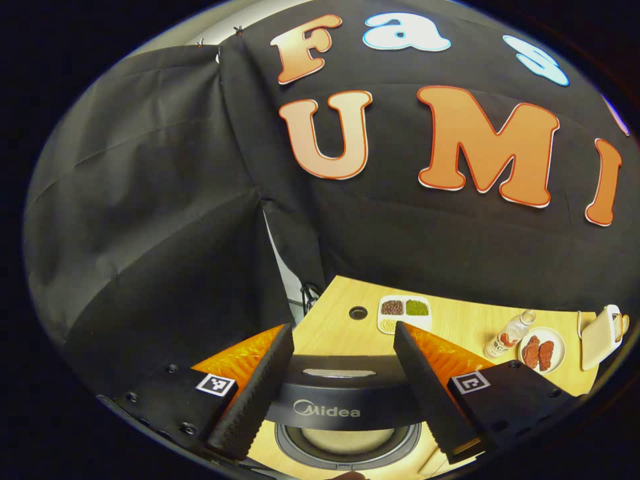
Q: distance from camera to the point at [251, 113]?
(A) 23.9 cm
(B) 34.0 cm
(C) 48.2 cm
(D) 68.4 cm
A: D
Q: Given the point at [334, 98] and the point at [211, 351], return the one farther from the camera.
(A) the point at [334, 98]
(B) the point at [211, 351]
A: B
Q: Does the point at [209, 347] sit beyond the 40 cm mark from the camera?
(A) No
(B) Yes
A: B
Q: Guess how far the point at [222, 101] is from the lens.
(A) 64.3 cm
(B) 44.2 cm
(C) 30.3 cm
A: A
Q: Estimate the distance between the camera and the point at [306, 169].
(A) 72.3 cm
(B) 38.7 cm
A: A
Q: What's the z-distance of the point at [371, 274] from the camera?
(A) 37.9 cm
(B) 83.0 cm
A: B
